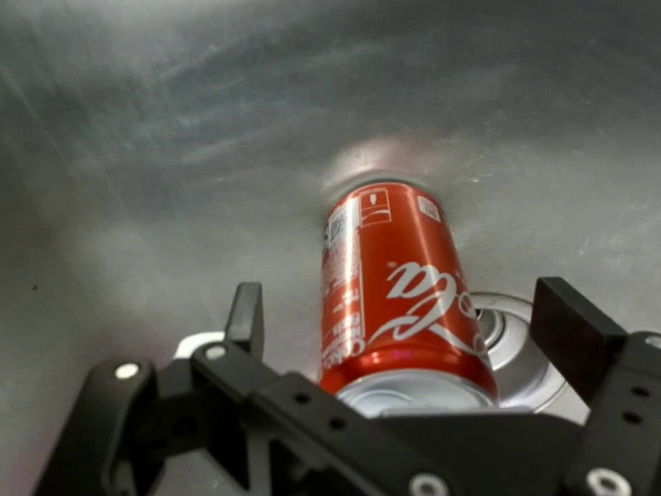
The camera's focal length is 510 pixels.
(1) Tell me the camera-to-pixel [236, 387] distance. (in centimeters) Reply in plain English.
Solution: Looks like 9.8 cm.
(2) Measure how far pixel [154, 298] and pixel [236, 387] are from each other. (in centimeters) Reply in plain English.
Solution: Somewhere around 16.1 cm.
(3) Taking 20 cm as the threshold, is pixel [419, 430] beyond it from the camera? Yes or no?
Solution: No.
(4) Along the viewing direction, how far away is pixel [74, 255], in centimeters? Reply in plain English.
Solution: Close to 20.7 cm.
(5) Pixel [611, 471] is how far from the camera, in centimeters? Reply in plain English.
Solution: Estimated at 7.3 cm.
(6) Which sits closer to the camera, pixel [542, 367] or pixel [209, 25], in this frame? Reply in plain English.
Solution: Pixel [209, 25], by the look of it.
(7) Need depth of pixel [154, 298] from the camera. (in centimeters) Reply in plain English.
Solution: The depth is 24.3 cm.
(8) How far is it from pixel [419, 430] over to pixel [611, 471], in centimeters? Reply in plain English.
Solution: Close to 3.0 cm.
